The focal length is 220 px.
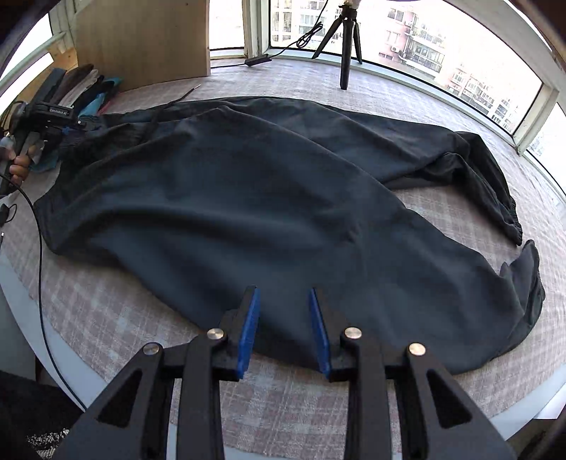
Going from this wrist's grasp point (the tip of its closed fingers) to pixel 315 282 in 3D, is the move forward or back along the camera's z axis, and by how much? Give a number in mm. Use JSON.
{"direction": "forward", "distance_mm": 31}

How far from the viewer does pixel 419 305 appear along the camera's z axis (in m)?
0.156

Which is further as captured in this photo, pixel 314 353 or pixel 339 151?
pixel 339 151

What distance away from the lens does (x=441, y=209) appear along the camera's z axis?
0.686 feet

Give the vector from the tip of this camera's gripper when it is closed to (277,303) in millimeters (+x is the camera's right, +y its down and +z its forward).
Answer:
(-5, 11, 19)

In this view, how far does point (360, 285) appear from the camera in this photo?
160 mm

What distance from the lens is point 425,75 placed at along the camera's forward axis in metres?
0.385

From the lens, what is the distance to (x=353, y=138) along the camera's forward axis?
23.6 cm

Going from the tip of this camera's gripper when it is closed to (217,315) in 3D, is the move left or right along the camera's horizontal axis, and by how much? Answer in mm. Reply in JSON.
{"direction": "left", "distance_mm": 49}

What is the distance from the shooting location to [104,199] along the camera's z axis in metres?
0.182

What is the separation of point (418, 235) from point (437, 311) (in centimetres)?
7.6

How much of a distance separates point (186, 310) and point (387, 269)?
0.547 ft

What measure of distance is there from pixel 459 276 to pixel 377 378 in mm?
183

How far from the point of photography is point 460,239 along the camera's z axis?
19.2cm

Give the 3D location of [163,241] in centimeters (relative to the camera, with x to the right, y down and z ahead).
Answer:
(-10.3, 0.5, 16.8)

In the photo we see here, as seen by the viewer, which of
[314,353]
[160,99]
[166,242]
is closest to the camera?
[314,353]

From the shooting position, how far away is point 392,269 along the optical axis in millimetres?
170

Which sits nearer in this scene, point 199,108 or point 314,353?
point 314,353

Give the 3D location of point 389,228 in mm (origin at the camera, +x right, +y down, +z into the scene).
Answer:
(98, -6, 185)

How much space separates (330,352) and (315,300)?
0.111ft

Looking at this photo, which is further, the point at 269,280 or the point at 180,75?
the point at 180,75

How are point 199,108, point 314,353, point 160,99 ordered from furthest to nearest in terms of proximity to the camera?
point 160,99 → point 199,108 → point 314,353

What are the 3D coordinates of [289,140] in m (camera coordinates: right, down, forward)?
(0.006, -0.095, 0.205)

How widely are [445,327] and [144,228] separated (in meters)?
0.289

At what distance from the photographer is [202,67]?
0.365 m

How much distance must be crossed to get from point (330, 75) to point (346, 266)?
0.408 meters

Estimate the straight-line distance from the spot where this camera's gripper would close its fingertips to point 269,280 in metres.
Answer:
0.031
